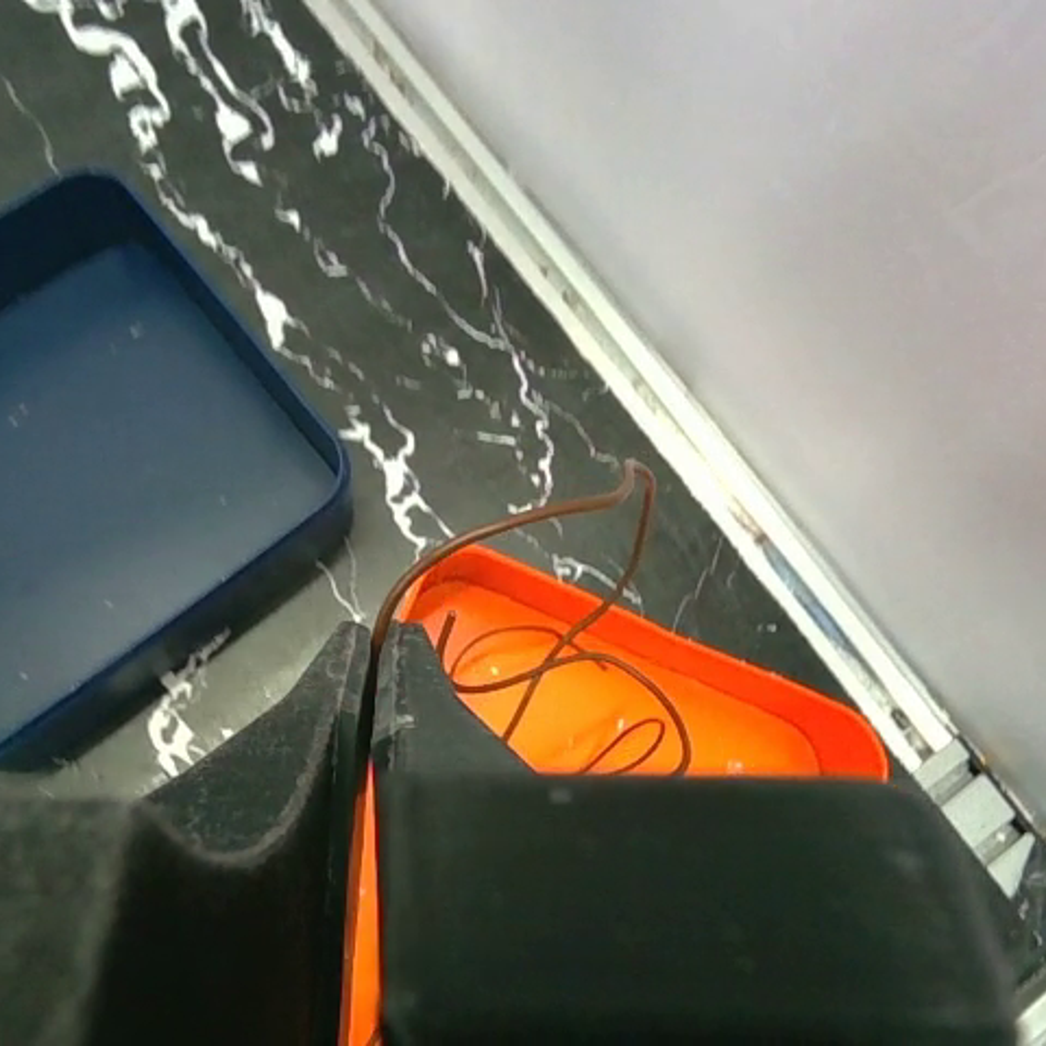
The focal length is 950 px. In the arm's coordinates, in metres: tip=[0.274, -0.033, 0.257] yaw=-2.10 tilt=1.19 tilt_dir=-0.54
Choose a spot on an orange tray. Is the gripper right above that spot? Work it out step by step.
Orange tray: pixel (772, 731)
Spot straight below the gripper: (389, 767)
Gap right in the image ≈ 0.158 m
Gap up in the image ≈ 0.013 m
Image right, in the arm's axes = (cos(yaw), sin(yaw)) = (cos(-2.10), sin(-2.10)) = (-0.505, -0.863)
Image up, in the arm's axes = (-sin(yaw), cos(yaw)) = (0.863, -0.505)
Move = gap right × image right + gap up × image up = 0.158 × (-0.505, -0.863) + 0.013 × (0.863, -0.505) = (-0.069, -0.143) m
Target = tip + move = (0.274, -0.033) + (-0.069, -0.143) = (0.205, -0.176) m
Length of the move = √((-0.069)² + (-0.143)²) = 0.159 m
Lined up (within 0.02 m)? 0.159 ≥ 0.02, so no
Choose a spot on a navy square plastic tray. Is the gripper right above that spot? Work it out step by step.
Navy square plastic tray: pixel (33, 447)
Spot straight below the gripper: (389, 767)
Gap right in the image ≈ -0.155 m
Gap up in the image ≈ 0.136 m
Image right, in the arm's axes = (cos(yaw), sin(yaw)) = (cos(-2.10), sin(-2.10)) = (-0.505, -0.863)
Image up, in the arm's axes = (-sin(yaw), cos(yaw)) = (0.863, -0.505)
Move = gap right × image right + gap up × image up = -0.155 × (-0.505, -0.863) + 0.136 × (0.863, -0.505) = (0.196, 0.065) m
Target = tip + move = (0.274, -0.033) + (0.196, 0.065) = (0.470, 0.032) m
Length of the move = √(0.196² + 0.065²) = 0.206 m
Lined up (within 0.02 m)? 0.206 ≥ 0.02, so no
